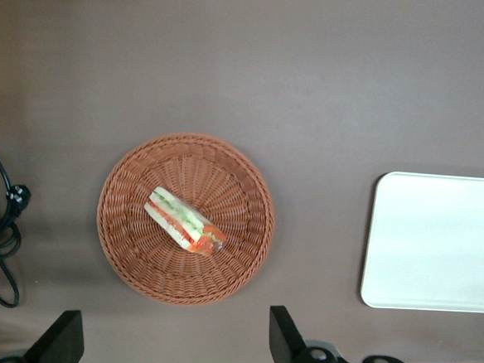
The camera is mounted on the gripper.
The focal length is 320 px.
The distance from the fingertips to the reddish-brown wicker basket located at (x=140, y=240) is 43.7 cm.
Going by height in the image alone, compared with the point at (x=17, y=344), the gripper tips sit higher.
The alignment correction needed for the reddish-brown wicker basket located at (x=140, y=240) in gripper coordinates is 13.1 cm left and 8.4 cm down.
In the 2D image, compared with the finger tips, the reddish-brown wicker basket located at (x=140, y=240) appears higher.
